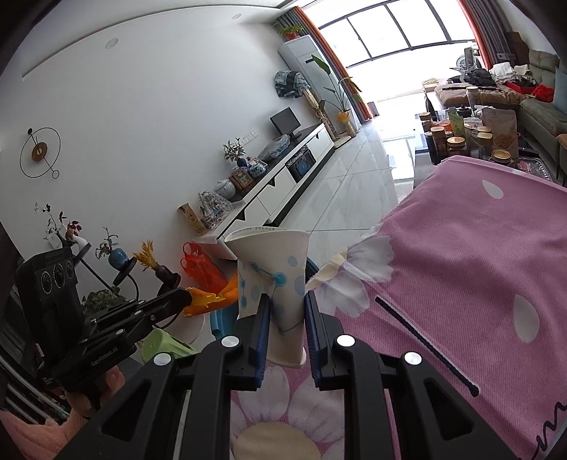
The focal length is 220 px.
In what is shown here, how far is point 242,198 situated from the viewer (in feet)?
5.714

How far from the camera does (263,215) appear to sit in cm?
183.4

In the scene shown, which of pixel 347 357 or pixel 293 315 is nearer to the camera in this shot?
pixel 347 357

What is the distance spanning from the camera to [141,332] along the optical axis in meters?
0.134

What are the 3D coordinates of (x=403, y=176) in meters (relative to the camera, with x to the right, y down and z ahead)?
(0.952, -0.442, 1.567)

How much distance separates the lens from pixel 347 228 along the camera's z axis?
56.78 inches

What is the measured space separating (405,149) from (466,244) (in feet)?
7.204

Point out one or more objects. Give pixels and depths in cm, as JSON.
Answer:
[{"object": "paper cup", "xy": [275, 270], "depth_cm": 11.1}]

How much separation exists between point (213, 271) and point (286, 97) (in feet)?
7.928

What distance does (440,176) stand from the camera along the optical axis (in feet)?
0.756

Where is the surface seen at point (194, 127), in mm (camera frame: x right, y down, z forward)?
(-803, -938, 1754)

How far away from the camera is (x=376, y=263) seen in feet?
0.647

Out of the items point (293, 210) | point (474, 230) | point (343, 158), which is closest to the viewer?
point (474, 230)

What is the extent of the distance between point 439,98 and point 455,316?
8.037 ft

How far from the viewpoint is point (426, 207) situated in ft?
0.678

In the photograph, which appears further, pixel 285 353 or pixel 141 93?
pixel 141 93

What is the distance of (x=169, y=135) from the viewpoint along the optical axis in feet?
5.237

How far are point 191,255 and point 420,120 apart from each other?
5.775ft
